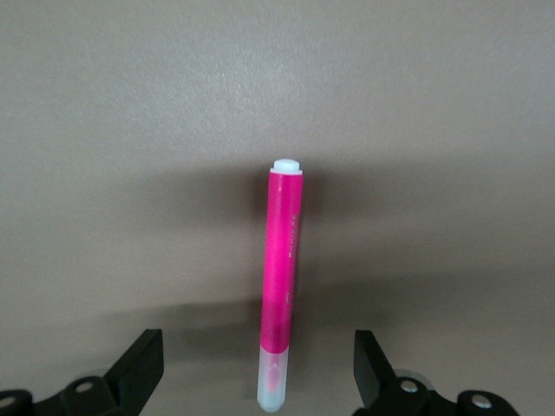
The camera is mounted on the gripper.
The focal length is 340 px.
[INFO] the magenta-pink marker at (286, 173) lateral offset from jaws (centimeters; positive means right): +1.3
[INFO] Vertical gripper aim correction toward the magenta-pink marker at (286, 173) (wrist cam): up
